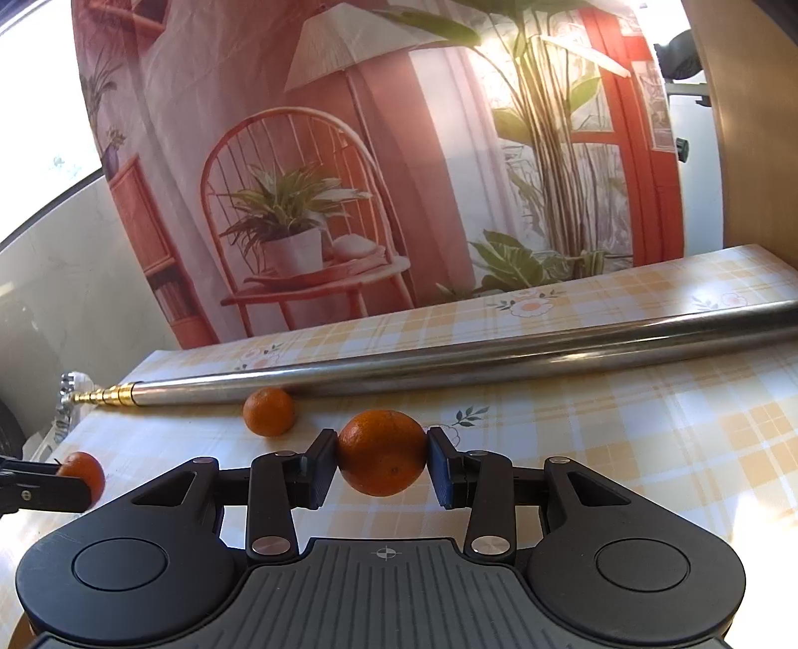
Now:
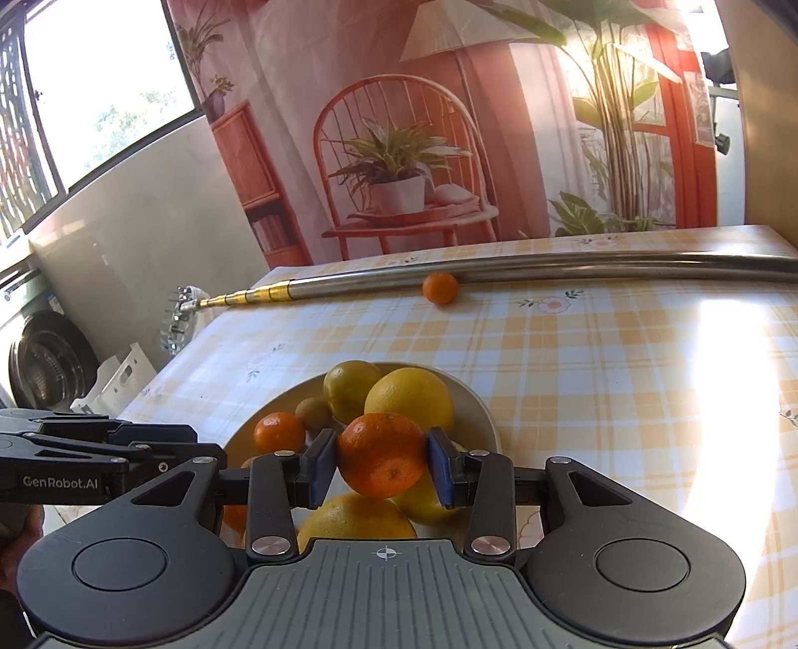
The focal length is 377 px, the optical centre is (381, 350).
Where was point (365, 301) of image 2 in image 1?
[197, 419]
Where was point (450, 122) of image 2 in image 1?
[344, 158]
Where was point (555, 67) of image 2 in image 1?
[468, 74]
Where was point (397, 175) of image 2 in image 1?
[289, 229]
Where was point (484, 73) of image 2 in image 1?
[380, 93]
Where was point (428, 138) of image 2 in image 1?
[319, 181]
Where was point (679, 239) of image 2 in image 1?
[645, 284]
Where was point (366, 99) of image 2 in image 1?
[250, 142]
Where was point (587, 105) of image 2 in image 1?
[511, 117]
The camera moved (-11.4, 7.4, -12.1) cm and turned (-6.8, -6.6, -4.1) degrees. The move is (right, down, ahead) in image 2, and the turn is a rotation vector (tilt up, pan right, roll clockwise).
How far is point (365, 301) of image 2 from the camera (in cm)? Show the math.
In image 1: (197, 419)
Lens distortion: too large to triangulate
Estimated depth: about 45.4 cm
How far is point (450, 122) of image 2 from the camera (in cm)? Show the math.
In image 1: (344, 158)
Lens distortion: too large to triangulate
Estimated depth: about 66.1 cm
